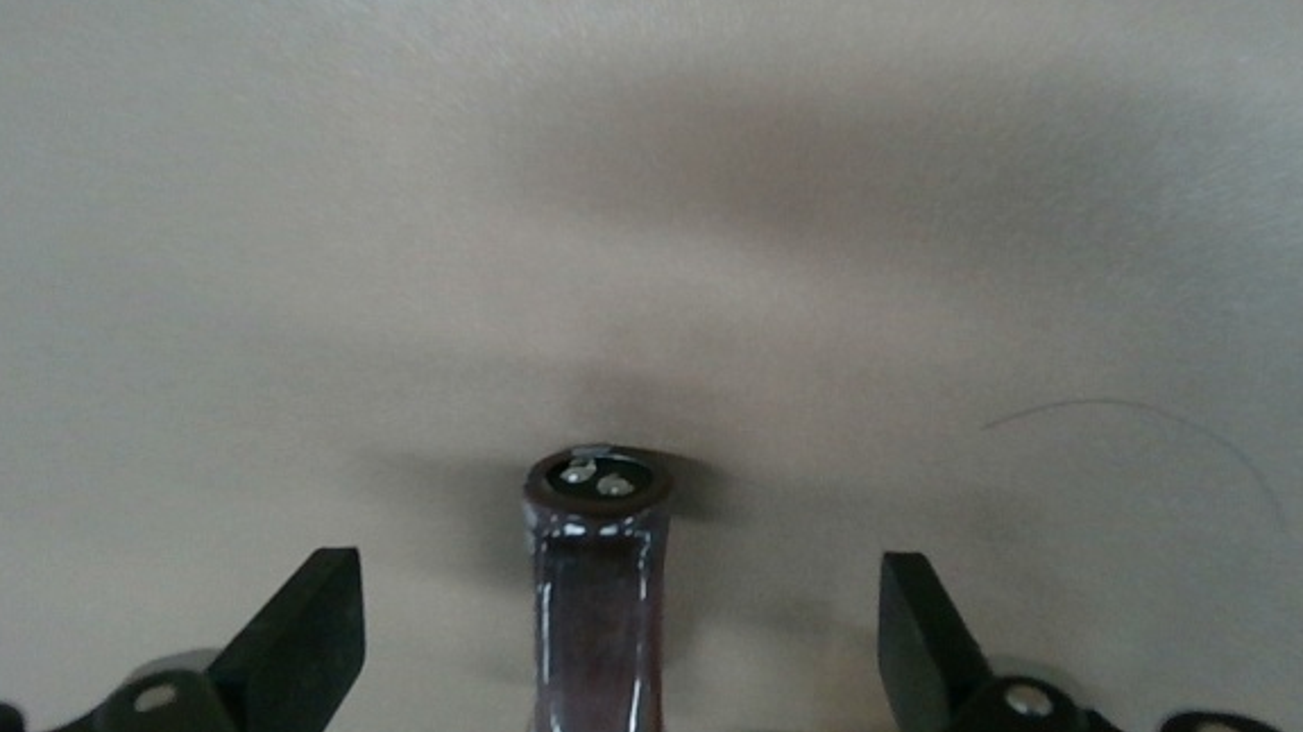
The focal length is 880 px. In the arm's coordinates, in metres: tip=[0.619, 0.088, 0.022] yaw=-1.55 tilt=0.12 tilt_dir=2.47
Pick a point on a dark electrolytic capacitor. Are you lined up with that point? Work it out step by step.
Dark electrolytic capacitor: pixel (594, 501)
Where the gripper would land: (622, 591)
Offset right in the picture ≈ -0.005 m
Offset up in the picture ≈ 0.017 m
Picture right, in the arm's axes = (cos(yaw), sin(yaw)) = (cos(-1.55), sin(-1.55)) = (0.021, -1.000)
Picture up, in the arm's axes = (-sin(yaw), cos(yaw)) = (1.000, 0.021)
Move = offset right × picture right + offset up × picture up = -0.005 × (0.021, -1.000) + 0.017 × (1.000, 0.021) = (0.017, 0.005) m
Goal = tip + move = (0.619, 0.088) + (0.017, 0.005) = (0.636, 0.093) m
Length of the move = √(0.017² + 0.005²) = 0.018 m
Lined up (within 0.02 m)? 0.018 < 0.02, so yes
